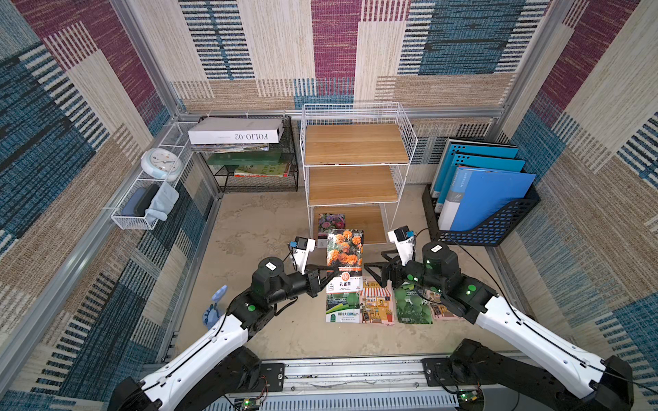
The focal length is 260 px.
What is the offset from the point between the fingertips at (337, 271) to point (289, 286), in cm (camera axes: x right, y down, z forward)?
-11.8, 1.7, -8.1
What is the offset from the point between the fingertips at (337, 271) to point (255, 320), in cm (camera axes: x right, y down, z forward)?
-17.8, 6.6, -16.1
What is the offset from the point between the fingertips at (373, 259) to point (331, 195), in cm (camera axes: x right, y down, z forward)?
-11.7, -19.0, 13.5
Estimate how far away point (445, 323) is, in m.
0.844
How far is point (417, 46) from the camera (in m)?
0.804
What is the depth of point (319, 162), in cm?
71.7
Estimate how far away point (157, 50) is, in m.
0.795
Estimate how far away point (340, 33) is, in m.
0.768
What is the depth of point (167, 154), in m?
0.785
